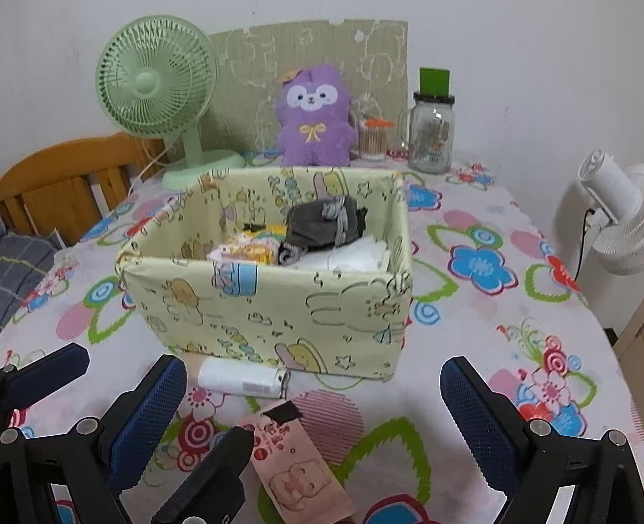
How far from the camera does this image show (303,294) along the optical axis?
0.549 ft

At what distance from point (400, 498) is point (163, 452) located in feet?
0.516

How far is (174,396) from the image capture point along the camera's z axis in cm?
9.4

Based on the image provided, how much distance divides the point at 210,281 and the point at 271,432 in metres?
0.102

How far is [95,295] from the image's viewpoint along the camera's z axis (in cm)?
30.3

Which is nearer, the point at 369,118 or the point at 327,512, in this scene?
the point at 327,512

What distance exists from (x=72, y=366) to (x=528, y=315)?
0.347 meters

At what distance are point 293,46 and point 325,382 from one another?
0.599 m

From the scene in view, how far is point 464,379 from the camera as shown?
0.091 meters

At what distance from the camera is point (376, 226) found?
295mm

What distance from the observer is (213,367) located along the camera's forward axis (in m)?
0.208

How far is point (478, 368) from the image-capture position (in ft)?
0.696

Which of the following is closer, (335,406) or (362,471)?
(362,471)

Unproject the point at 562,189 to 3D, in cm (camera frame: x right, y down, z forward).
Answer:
(61.2, -18.8, 62.0)

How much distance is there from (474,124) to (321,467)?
67.2cm

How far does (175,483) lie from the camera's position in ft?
0.496

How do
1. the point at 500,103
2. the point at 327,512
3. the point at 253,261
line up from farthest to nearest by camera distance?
the point at 500,103, the point at 253,261, the point at 327,512

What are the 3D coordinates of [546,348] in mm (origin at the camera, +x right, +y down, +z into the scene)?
(194, 73, 217)

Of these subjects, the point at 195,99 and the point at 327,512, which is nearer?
the point at 327,512

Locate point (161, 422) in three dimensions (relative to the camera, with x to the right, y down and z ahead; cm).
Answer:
(-5.1, 5.1, 8.3)

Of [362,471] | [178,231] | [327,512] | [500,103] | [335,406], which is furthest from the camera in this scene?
[500,103]

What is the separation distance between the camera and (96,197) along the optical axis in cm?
74.4

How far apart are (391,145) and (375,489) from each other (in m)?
0.551
